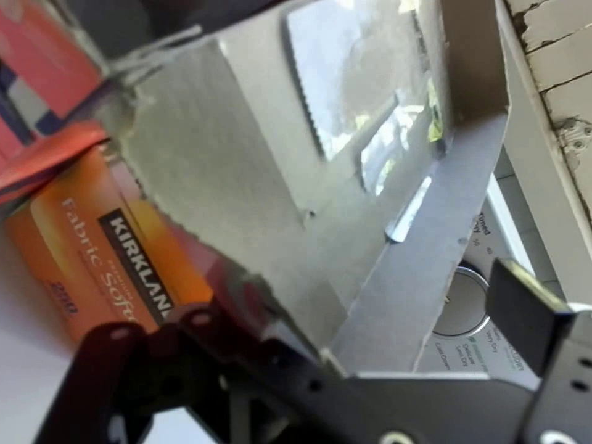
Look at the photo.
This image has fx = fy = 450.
range to point column 131, row 189 (inches)	7.2
nearer of point column 145, row 263 and point column 564, row 50	point column 145, row 263
less depth (point column 87, row 224 vs point column 327, row 393)	point column 327, row 393
camera range to point column 26, row 233 (inches)	9.5
point column 222, row 312 depth value (inches)	4.6
point column 26, row 233–point column 131, row 189 distance (inches)	3.9
